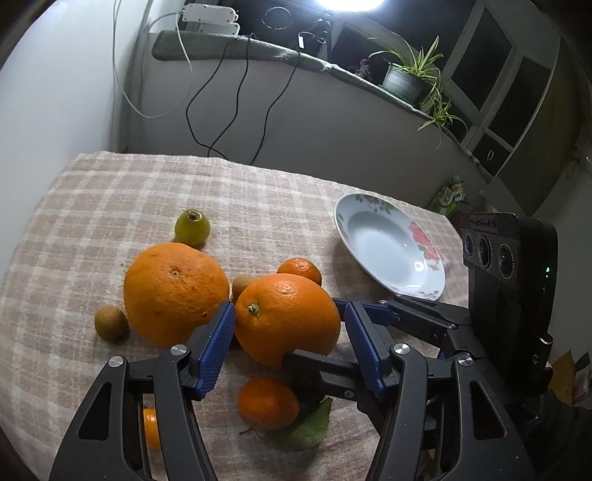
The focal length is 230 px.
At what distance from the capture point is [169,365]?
6.4 cm

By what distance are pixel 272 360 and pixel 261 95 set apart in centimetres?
54.7

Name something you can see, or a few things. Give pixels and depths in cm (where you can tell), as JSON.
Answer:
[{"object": "small brown fruit", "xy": [111, 322], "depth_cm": 11.1}, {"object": "checked tablecloth", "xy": [111, 192], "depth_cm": 19.8}, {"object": "green fruit", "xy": [192, 227], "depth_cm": 18.8}, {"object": "tangerine", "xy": [300, 268]}, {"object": "rounder orange", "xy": [174, 292], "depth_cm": 11.5}, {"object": "leaf", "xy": [312, 429], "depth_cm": 11.4}]

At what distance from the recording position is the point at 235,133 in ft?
1.712

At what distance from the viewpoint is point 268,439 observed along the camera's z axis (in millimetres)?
112

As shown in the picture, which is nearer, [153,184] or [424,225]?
[153,184]

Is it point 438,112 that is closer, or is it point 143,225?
point 143,225

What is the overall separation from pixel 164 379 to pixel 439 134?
93.8 centimetres

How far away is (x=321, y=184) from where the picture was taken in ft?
1.185

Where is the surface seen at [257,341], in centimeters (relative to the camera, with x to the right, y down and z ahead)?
(-1.9, 5.2, 11.6)

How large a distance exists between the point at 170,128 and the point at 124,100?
0.506 ft

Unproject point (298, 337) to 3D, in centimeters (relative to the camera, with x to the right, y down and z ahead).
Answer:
(0.3, 4.9, 11.4)

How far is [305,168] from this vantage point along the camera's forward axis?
26.30 inches

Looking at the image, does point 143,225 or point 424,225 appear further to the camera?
point 424,225

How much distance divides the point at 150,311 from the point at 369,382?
11.6 cm

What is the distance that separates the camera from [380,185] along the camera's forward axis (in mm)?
785

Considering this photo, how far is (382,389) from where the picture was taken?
62 mm

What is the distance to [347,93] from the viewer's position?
1.633ft
